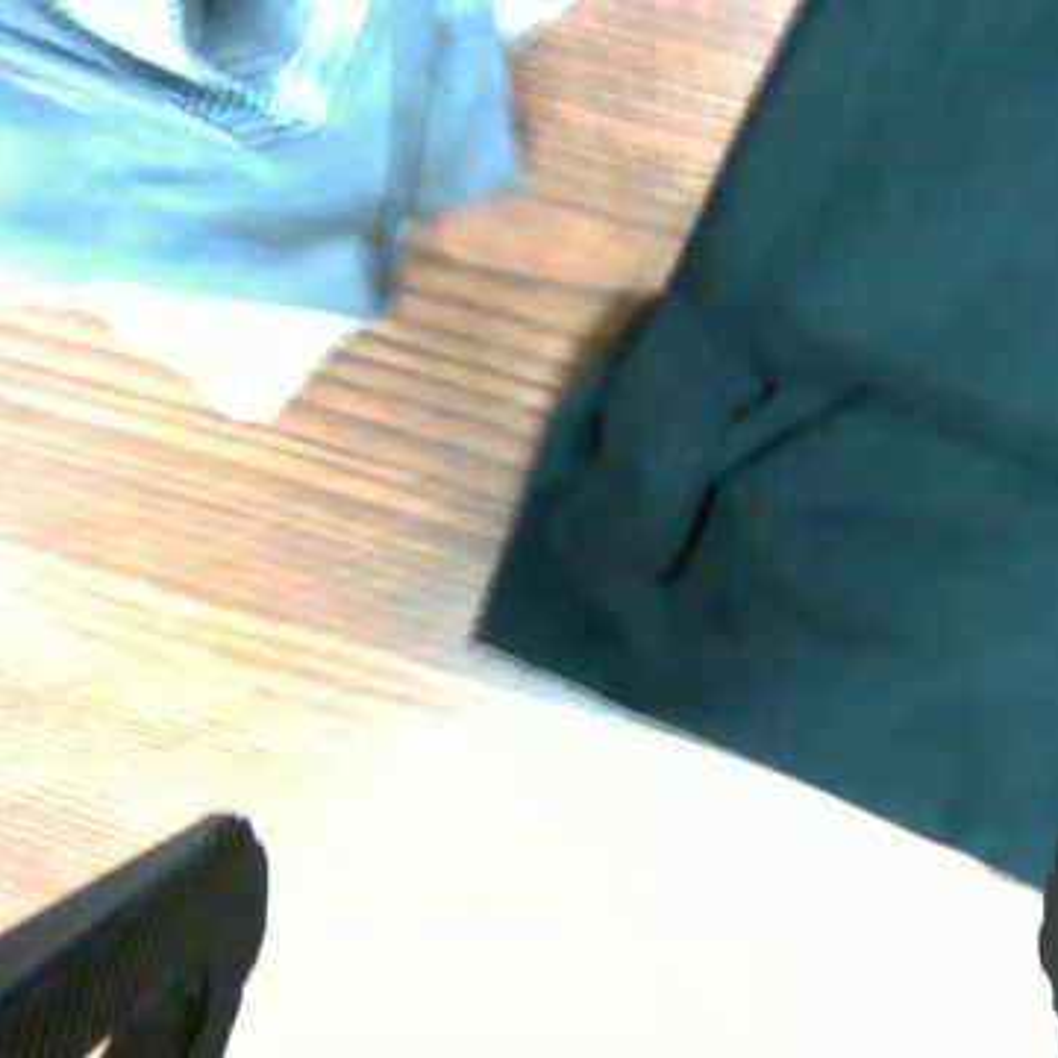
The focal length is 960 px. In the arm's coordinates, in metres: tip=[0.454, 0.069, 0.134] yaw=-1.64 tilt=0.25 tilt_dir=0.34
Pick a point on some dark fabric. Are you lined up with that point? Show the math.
Dark fabric: at (1056, 515)
Going straight down, the gripper lands at: (715, 535)
Error right in the image ≈ 0.082 m
Error up in the image ≈ 0.008 m
Image right, in the arm's axes = (cos(yaw), sin(yaw)) = (cos(-1.64), sin(-1.64)) = (-0.069, -0.998)
Image up, in the arm's axes = (-sin(yaw), cos(yaw)) = (0.998, -0.069)
Move = error right × image right + error up × image up = 0.082 × (-0.069, -0.998) + 0.008 × (0.998, -0.069) = (0.002, -0.082) m
Goal = tip + move = (0.454, 0.069) + (0.002, -0.082) = (0.456, -0.013) m
Length of the move = √(0.002² + (-0.082)²) = 0.082 m
Lined up (within 0.02 m)? 0.082 ≥ 0.02, so no
